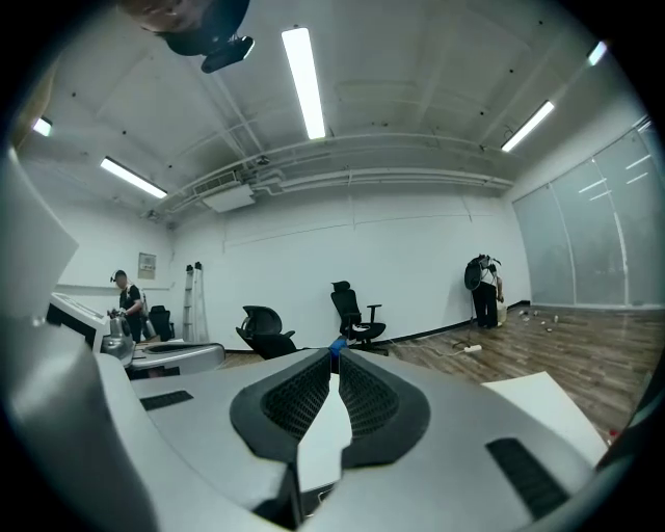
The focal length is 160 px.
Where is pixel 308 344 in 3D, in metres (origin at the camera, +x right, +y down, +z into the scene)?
(-0.414, 1.228, 2.444)

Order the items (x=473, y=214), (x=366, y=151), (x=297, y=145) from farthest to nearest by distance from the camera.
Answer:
(x=473, y=214) > (x=366, y=151) > (x=297, y=145)

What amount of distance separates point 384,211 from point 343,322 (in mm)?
2039

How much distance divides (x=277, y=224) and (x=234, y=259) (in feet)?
3.407

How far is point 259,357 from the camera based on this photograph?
231.0 cm

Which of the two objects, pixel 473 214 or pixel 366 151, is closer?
pixel 366 151

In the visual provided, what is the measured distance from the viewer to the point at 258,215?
2699 mm

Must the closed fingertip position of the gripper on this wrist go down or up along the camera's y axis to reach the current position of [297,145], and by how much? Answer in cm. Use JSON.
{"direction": "up", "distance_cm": 171.8}

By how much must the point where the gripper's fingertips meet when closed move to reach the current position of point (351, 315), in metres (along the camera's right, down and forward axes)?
(0.245, 0.521, 1.846)

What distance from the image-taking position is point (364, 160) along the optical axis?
8.154 feet

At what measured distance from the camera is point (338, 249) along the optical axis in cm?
260.1

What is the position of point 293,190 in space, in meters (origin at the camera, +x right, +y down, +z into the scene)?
(-0.642, -1.299, 2.346)

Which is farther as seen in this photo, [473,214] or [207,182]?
[473,214]

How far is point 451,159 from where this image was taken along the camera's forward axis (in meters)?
2.443

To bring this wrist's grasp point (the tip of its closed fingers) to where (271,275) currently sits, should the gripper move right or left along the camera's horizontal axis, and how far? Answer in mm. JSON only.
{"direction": "left", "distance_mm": 1038}

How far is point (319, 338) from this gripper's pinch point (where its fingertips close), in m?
2.582

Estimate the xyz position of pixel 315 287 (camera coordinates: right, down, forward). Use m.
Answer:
(-0.289, 0.276, 2.536)

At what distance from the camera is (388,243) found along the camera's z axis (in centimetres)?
259.6

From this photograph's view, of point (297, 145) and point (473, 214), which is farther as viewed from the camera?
point (473, 214)

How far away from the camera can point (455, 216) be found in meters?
2.607

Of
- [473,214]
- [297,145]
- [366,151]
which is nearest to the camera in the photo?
[297,145]

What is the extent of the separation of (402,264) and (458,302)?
135.8cm

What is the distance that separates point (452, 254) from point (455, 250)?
10.7 cm

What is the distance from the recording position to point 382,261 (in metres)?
2.569

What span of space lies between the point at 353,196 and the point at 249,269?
228.7cm

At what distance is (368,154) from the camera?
7.962ft

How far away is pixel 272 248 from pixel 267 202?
0.953 m
